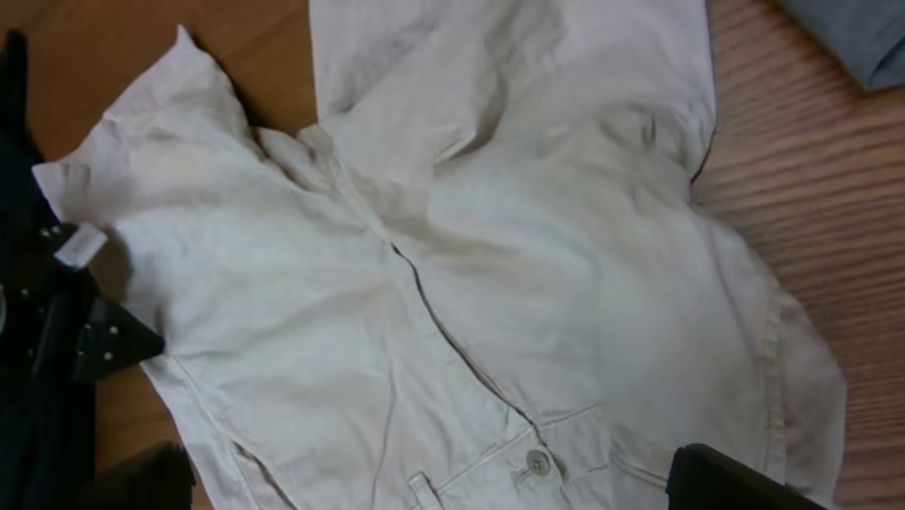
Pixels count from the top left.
So is the black garment at (x=880, y=32) left of the fingers, or right of them?
right
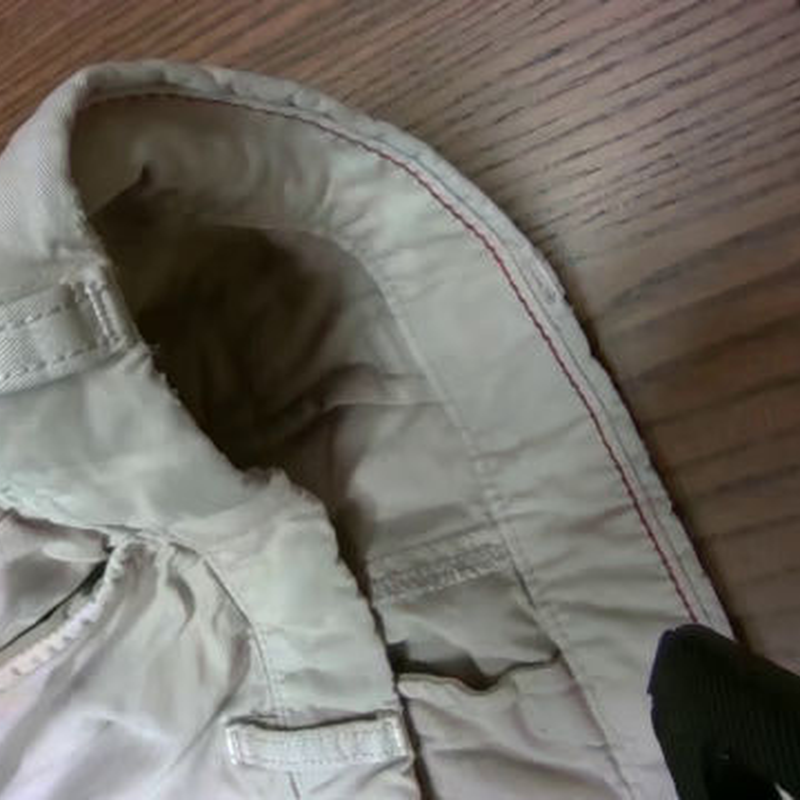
So is the beige fabric at (x=381, y=510) left of the fingers, or right of them?
right
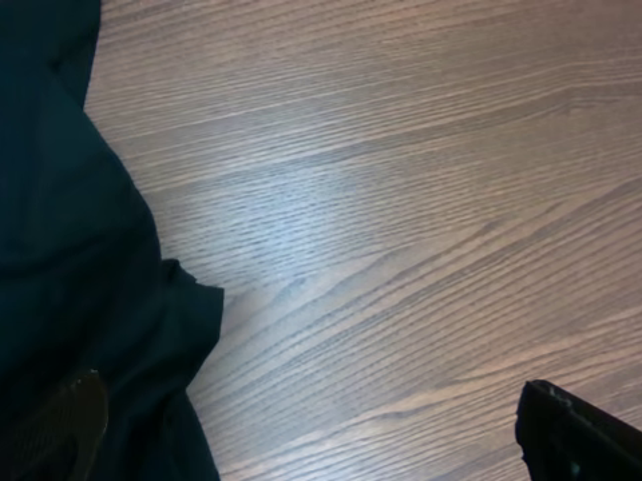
So is the black garment at (x=38, y=295) left of the fingers, or right of them?
left
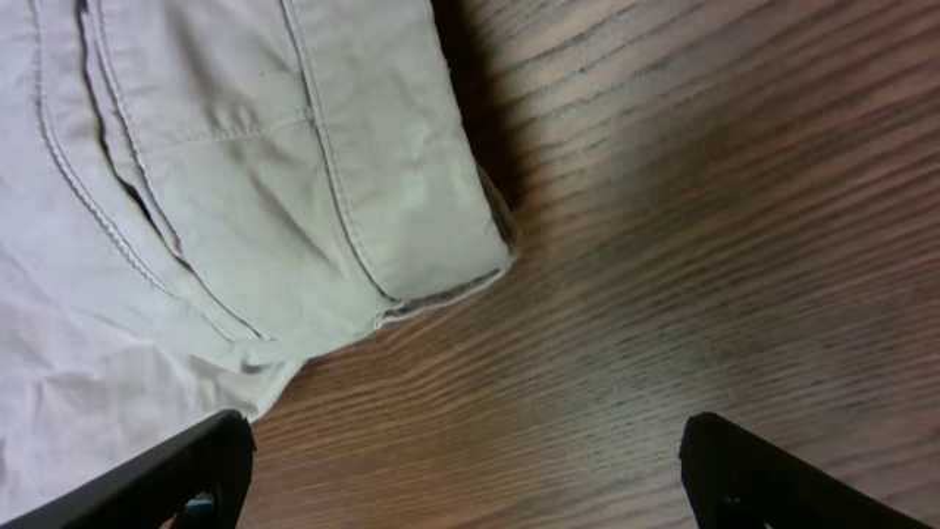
So is the beige fabric at (x=253, y=115) left of the fingers, or right of them?
left
